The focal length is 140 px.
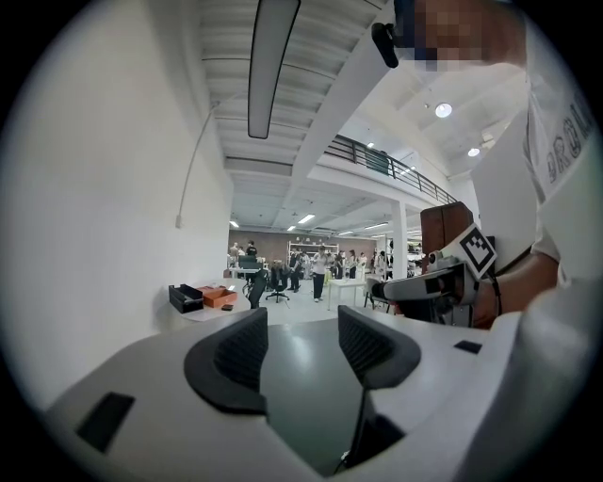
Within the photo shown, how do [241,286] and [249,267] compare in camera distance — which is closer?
[241,286]

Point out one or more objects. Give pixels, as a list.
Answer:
- black box (186,297)

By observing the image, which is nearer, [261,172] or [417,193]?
[261,172]

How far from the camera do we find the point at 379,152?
297.6 cm

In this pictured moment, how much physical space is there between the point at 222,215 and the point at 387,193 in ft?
10.617

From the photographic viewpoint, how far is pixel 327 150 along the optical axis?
100.73 inches

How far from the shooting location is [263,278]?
89.17 inches

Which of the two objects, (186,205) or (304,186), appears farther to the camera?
(304,186)

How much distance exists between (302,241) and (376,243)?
2758 millimetres

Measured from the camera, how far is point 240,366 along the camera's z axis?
0.184ft

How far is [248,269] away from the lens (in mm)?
4259

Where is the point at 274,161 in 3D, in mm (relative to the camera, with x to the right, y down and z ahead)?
(-453, -1275, 2109)

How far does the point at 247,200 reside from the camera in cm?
369.6

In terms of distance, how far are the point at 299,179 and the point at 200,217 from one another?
1562 millimetres

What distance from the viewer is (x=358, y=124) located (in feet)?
9.711

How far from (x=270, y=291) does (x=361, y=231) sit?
3624mm

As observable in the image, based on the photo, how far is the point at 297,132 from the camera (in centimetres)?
149.7

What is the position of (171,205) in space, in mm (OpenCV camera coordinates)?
(-944, -251, 803)
